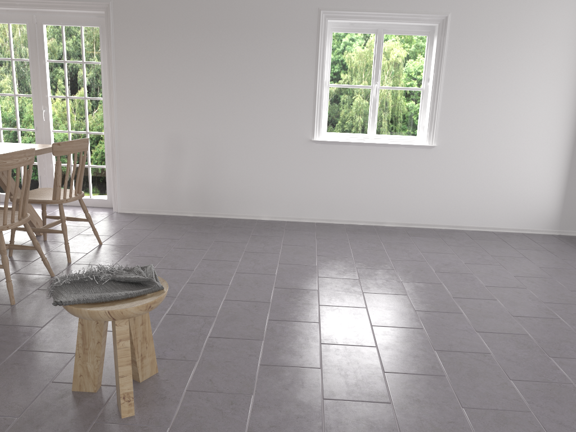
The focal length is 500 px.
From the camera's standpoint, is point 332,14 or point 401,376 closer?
point 401,376

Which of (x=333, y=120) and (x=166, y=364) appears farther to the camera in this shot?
(x=333, y=120)

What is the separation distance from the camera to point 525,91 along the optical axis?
483 cm

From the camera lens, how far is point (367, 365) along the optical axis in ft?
8.16

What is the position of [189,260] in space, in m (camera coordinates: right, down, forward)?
(-0.77, 0.35, 3.90)

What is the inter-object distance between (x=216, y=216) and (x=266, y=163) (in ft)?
2.54

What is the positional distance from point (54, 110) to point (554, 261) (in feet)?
16.7

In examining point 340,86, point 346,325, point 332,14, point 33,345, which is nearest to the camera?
point 33,345

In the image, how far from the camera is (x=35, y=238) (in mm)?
3324

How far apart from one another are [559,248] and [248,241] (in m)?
2.89

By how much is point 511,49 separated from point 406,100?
3.47 feet

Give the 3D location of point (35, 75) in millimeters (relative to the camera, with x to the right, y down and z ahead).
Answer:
(-2633, -1461, 5194)

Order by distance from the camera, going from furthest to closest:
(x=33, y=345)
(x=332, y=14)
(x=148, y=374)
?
1. (x=332, y=14)
2. (x=33, y=345)
3. (x=148, y=374)

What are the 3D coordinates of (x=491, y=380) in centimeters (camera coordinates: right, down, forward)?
(98, 79, 240)

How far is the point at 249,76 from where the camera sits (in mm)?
4911

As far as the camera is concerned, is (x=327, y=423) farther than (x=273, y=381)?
No

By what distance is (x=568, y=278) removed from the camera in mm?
3868

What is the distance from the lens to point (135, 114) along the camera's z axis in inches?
199

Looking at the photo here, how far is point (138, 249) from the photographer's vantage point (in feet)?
13.5

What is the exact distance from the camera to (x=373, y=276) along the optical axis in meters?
3.72

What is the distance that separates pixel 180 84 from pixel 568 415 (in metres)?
4.22

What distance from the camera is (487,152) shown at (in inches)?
196

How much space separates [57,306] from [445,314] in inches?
93.5
